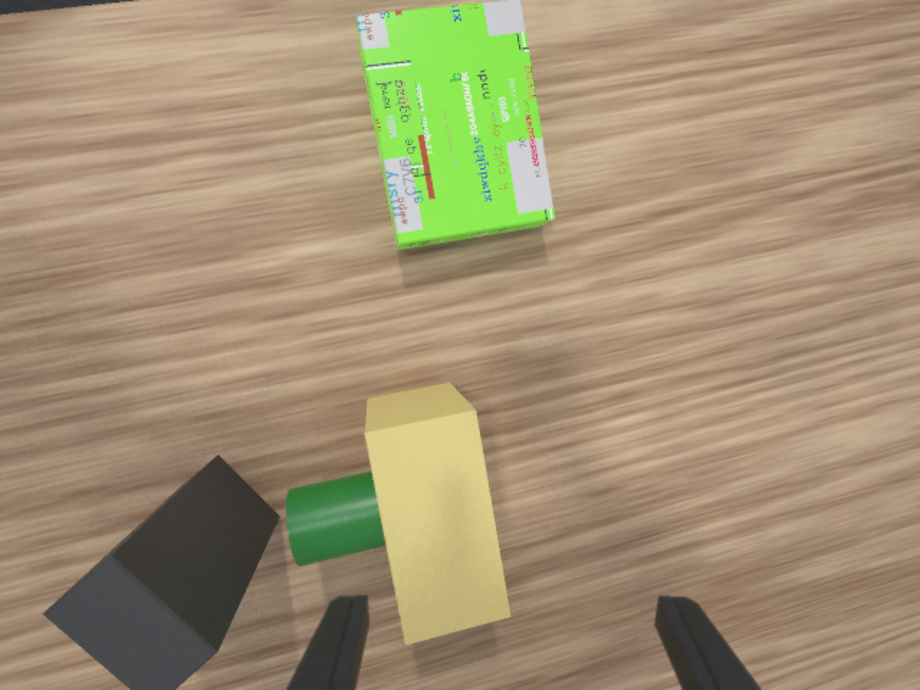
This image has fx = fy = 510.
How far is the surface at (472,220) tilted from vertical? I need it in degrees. 90
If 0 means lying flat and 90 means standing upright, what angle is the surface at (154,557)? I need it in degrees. 90
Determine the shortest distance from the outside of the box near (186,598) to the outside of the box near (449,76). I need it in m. 0.13
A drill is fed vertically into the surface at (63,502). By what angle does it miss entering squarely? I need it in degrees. 0
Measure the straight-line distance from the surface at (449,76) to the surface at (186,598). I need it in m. 0.23
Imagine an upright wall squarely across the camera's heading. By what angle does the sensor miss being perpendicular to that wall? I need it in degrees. 10
